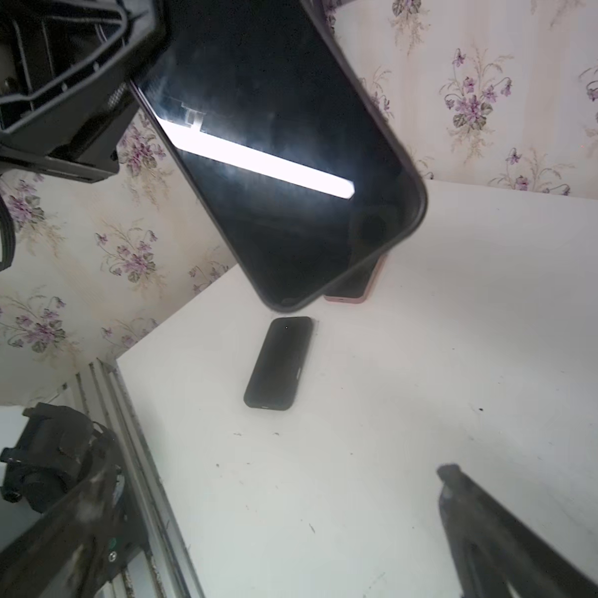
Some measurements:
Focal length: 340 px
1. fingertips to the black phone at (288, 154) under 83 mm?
no
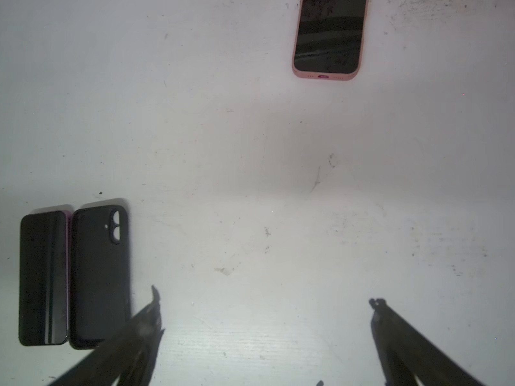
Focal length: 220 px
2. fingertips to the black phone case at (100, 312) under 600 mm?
yes
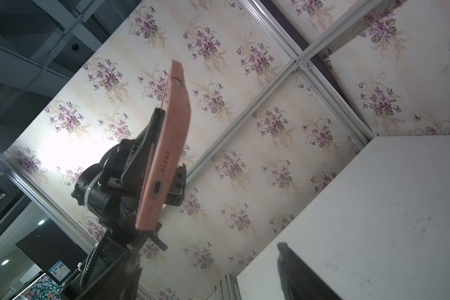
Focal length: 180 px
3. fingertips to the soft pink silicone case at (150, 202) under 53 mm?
yes
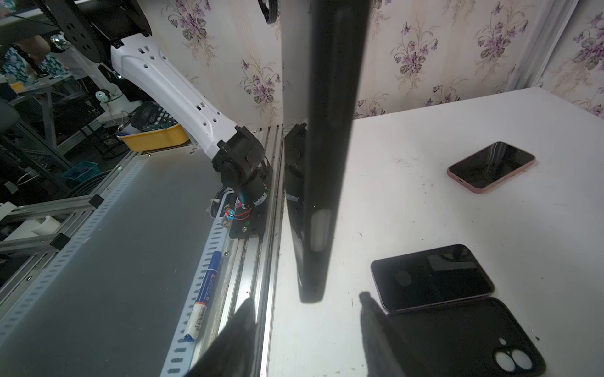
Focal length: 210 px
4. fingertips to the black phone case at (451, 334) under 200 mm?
no
